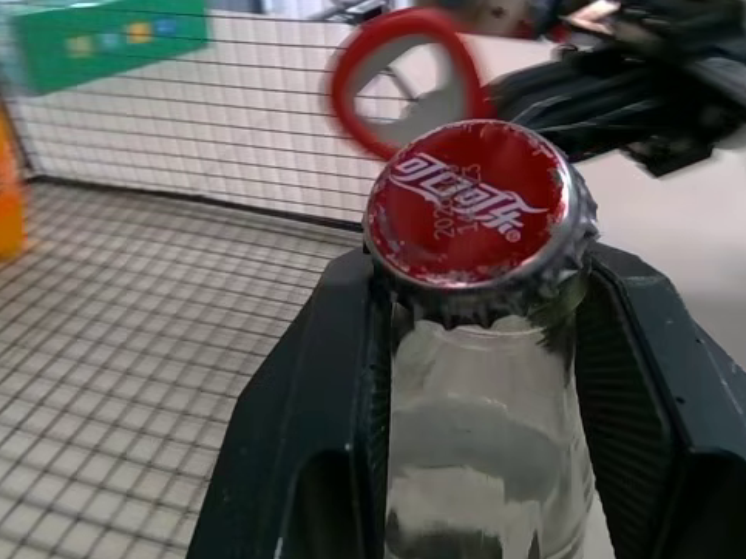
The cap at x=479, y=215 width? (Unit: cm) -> 3.0 cm
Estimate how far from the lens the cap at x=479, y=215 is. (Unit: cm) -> 8.3 cm
